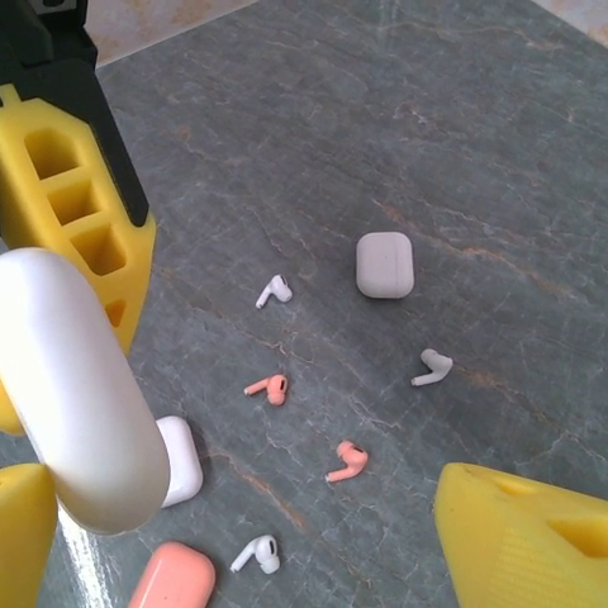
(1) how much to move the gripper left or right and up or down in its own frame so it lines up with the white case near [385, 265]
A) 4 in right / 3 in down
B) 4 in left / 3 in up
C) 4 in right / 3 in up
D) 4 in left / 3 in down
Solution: A
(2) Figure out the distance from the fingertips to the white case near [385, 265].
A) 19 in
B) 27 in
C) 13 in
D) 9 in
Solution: C
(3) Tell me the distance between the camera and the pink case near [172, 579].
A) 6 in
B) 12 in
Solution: B
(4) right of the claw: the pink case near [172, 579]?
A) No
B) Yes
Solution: A
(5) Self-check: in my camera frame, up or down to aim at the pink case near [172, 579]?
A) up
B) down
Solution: B
